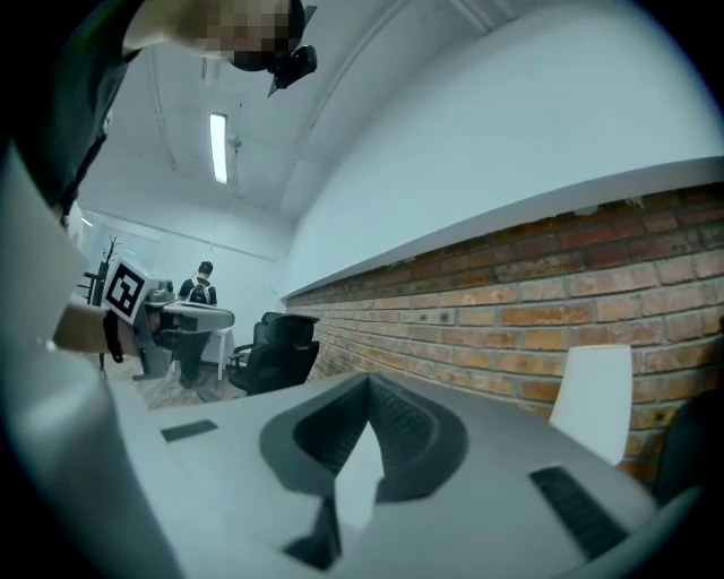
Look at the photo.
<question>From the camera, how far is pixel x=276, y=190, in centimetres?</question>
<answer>About 251.8 centimetres</answer>
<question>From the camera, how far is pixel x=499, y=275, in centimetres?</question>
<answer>About 41.6 centimetres</answer>
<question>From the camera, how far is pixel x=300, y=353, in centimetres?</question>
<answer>About 84.6 centimetres</answer>
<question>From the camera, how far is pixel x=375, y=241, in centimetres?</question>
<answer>About 71.4 centimetres</answer>
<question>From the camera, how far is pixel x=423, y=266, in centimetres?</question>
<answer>About 65.2 centimetres</answer>
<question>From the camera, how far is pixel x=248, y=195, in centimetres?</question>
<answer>About 257.6 centimetres</answer>
